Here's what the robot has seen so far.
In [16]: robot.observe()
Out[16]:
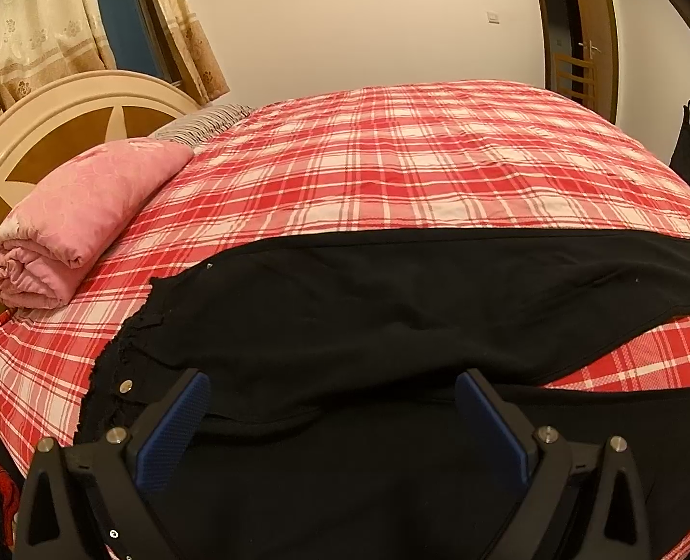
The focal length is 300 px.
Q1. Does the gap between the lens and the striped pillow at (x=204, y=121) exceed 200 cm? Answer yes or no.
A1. no

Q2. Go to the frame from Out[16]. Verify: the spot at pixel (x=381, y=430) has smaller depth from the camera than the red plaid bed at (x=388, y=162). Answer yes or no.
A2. yes

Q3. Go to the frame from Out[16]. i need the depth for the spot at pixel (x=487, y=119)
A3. Maybe 60.1 cm.

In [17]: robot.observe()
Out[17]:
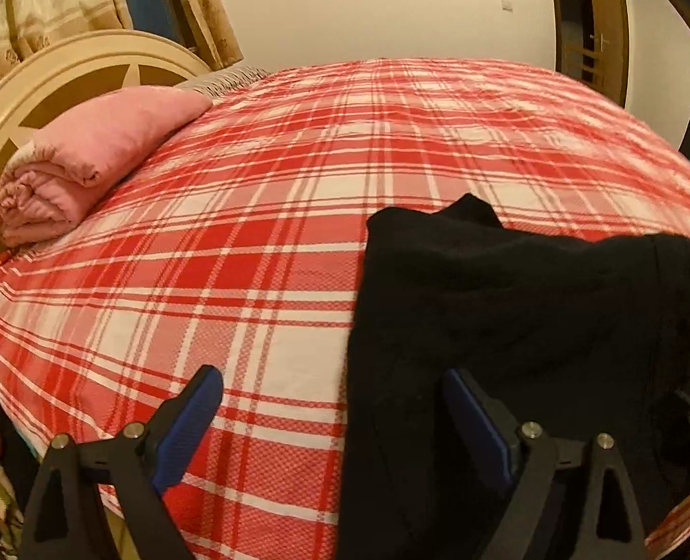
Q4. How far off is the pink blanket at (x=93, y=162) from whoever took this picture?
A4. About 31.0 cm from the camera.

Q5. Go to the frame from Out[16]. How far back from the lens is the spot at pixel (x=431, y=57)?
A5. The depth is 149.1 cm.

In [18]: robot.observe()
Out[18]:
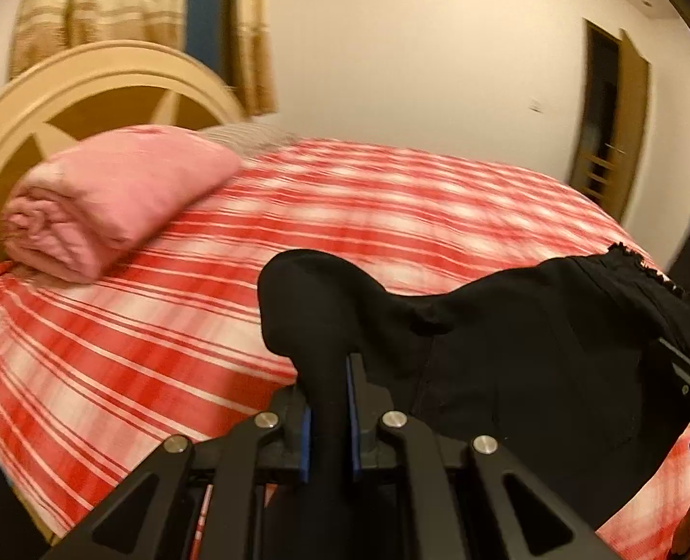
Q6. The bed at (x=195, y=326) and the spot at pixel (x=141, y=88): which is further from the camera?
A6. The spot at pixel (x=141, y=88), it's more distant.

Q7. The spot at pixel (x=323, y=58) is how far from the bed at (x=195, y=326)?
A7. They're about 192.7 cm apart.

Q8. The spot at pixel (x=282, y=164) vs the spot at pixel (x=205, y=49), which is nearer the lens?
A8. The spot at pixel (x=282, y=164) is in front.

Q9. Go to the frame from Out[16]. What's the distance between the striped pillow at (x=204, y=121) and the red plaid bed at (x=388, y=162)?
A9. I'd say 84.4 cm.

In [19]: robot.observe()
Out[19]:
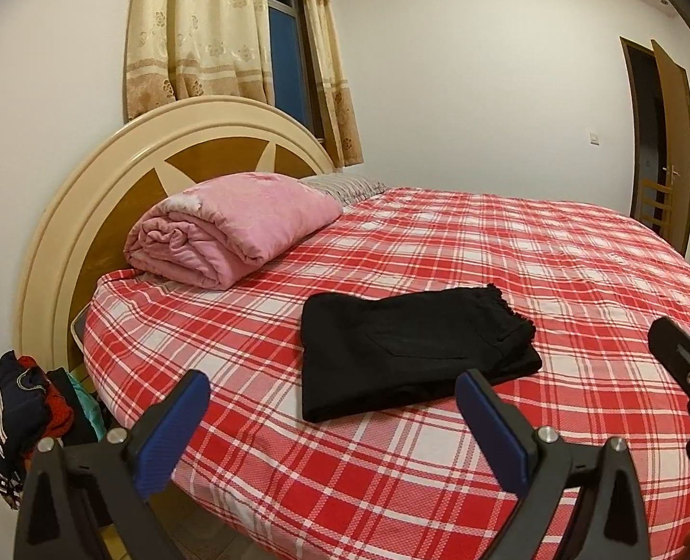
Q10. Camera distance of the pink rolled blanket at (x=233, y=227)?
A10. Somewhere near 54.5 cm.

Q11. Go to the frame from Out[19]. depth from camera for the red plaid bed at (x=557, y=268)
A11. It's about 57.0 cm away.

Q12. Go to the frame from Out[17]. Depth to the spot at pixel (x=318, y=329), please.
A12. Its depth is about 16.3 cm.

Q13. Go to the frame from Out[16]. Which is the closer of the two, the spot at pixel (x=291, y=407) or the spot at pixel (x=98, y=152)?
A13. Going with the spot at pixel (x=291, y=407).

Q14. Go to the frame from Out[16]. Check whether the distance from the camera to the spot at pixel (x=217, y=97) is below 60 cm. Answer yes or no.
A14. no

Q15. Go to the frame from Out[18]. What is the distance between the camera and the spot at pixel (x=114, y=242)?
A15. The depth is 32.8 cm.

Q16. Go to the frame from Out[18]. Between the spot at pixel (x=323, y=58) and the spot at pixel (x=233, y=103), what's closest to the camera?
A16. the spot at pixel (x=233, y=103)

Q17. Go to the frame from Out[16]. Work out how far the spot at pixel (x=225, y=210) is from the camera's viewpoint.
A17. Roughly 44.8 cm from the viewpoint.

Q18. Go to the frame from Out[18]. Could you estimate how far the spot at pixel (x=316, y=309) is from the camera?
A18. The camera is 12.6 cm from the spot at pixel (x=316, y=309).

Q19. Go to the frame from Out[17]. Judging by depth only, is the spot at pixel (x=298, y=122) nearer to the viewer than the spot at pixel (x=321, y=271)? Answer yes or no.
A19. no

